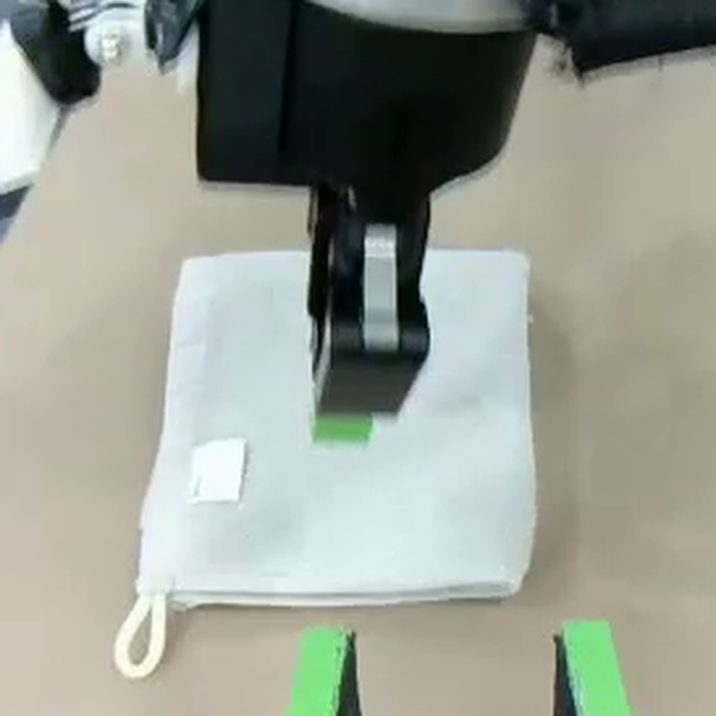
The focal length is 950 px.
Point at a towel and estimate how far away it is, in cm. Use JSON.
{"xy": [263, 515], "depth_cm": 42.8}
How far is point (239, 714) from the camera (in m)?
0.38
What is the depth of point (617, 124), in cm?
57.0
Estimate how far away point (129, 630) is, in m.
0.40
